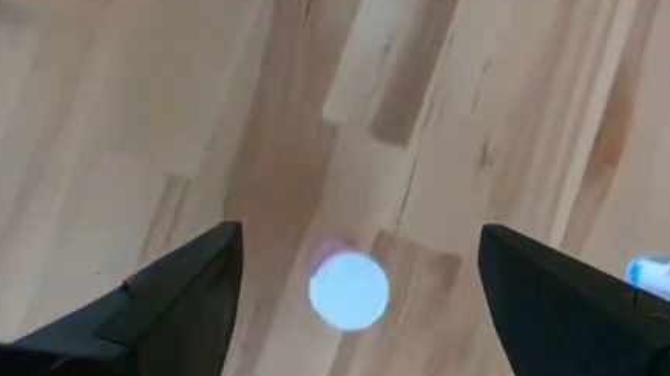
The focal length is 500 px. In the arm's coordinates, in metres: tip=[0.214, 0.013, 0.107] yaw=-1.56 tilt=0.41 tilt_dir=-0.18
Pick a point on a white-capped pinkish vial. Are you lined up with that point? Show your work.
White-capped pinkish vial: pixel (348, 288)
Spot straight below the gripper: (326, 215)
Error right in the picture ≈ 0.002 m
Error up in the picture ≈ -0.022 m
Picture right, in the arm's axes = (cos(yaw), sin(yaw)) = (cos(-1.56), sin(-1.56)) = (0.011, -1.000)
Picture up, in the arm's axes = (-sin(yaw), cos(yaw)) = (1.000, 0.011)
Move = error right × picture right + error up × picture up = 0.002 × (0.011, -1.000) + (-0.022) × (1.000, 0.011) = (-0.022, -0.002) m
New position = tip + move = (0.214, 0.013) + (-0.022, -0.002) = (0.192, 0.011) m
Length of the move = √((-0.022)² + (-0.002)²) = 0.022 m
Lined up (within 0.02 m)? 0.022 ≥ 0.02, so no
